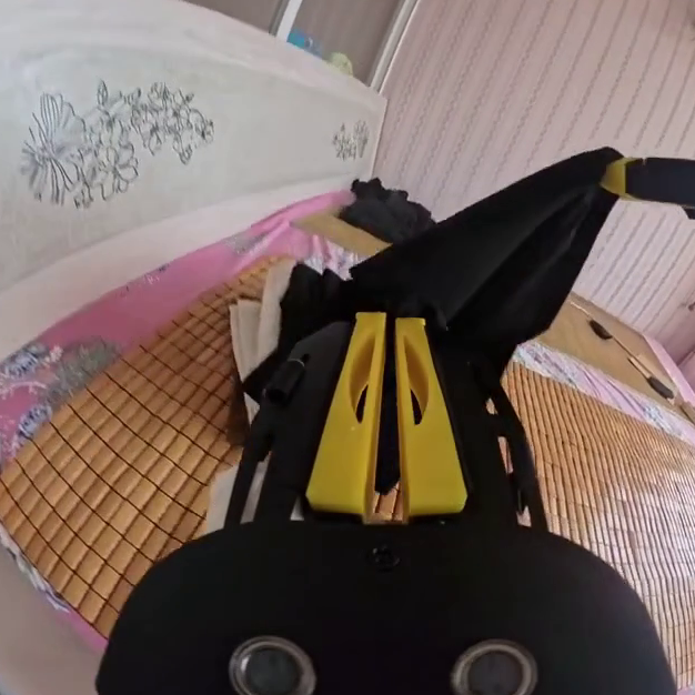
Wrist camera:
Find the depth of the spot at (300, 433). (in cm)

7.8

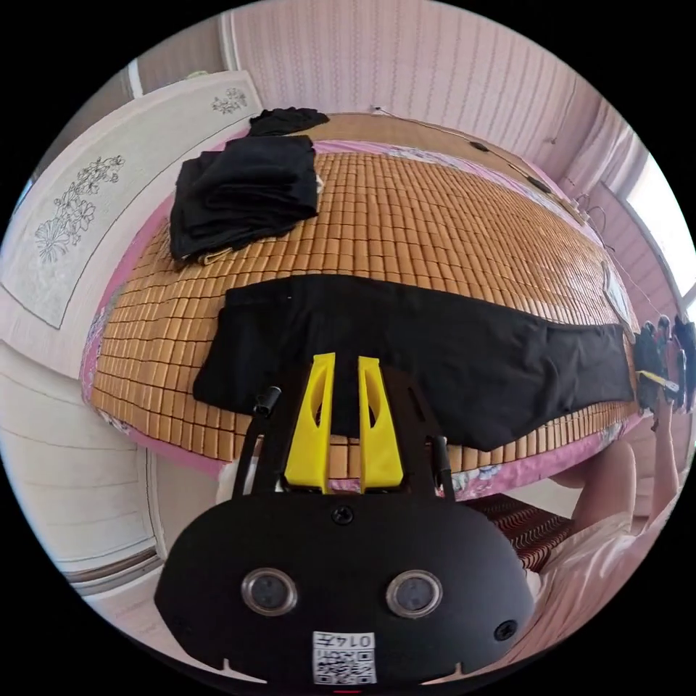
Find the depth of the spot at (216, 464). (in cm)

22.0

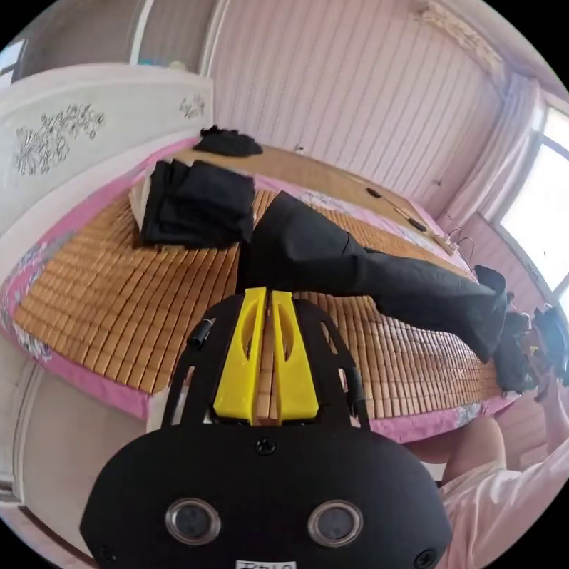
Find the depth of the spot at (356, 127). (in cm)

145.7

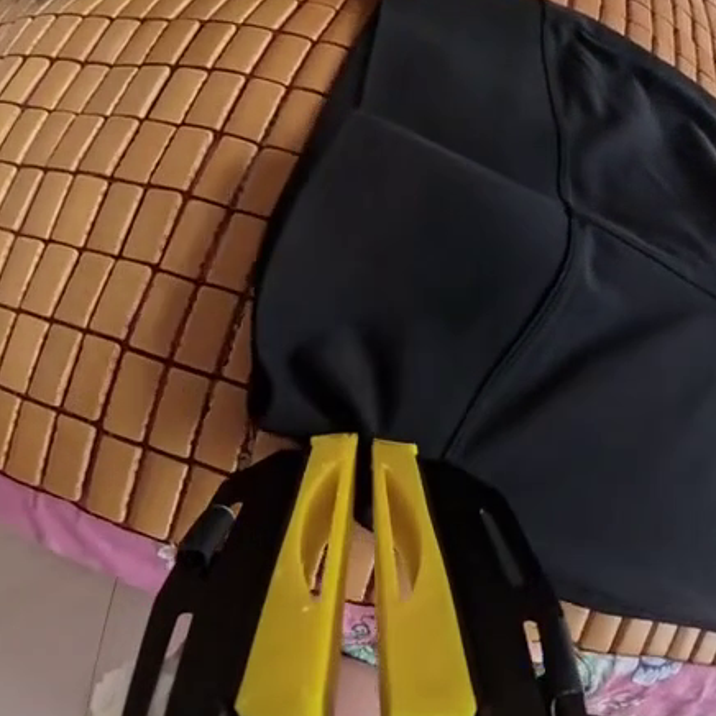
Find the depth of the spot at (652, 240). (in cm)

24.0

